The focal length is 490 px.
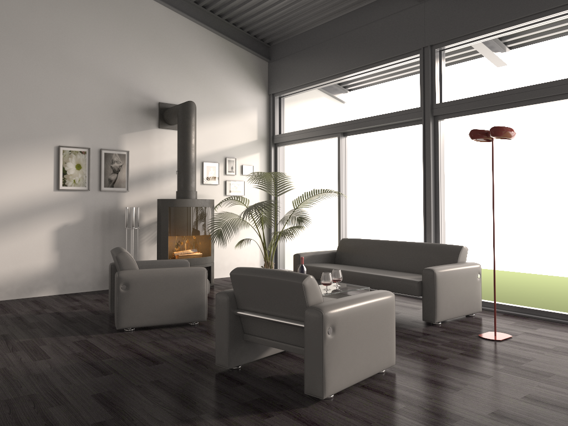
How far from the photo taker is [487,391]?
2.96 metres

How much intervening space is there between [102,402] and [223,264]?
507 cm

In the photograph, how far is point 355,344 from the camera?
2.99 meters

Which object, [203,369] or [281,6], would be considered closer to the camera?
[203,369]

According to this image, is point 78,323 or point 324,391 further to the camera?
point 78,323

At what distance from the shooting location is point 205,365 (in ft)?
11.4

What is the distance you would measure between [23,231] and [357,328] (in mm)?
4832

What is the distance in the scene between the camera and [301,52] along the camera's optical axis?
7821mm

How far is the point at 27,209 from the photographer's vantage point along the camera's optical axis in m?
6.14

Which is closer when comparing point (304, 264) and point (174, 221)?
point (304, 264)

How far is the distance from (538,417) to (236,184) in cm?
600

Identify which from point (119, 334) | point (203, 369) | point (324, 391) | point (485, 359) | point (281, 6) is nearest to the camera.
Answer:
point (324, 391)

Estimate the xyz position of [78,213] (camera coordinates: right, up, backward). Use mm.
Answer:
(-2724, -256, -6515)

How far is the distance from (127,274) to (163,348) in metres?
0.85

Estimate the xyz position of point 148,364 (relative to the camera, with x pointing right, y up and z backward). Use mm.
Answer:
(-962, -1212, -3499)

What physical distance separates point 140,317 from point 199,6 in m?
5.14

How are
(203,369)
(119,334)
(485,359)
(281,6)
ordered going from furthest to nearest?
(281,6), (119,334), (485,359), (203,369)

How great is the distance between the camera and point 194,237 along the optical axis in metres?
6.97

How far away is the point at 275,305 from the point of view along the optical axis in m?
3.09

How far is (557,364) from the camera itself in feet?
11.4

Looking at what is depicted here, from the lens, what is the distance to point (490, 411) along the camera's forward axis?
2.67 m

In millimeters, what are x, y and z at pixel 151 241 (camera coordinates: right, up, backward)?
(-1921, -691, -7136)

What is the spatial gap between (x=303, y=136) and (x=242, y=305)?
4.84m
